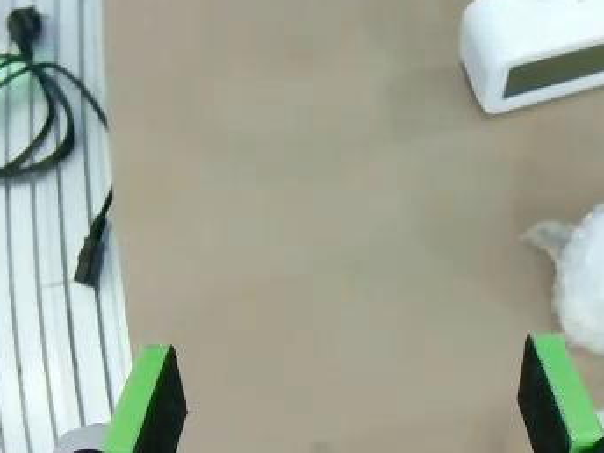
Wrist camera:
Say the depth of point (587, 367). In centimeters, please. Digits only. 35.2
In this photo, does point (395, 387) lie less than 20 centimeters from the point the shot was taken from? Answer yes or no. No.
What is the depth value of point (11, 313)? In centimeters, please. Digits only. 55.9
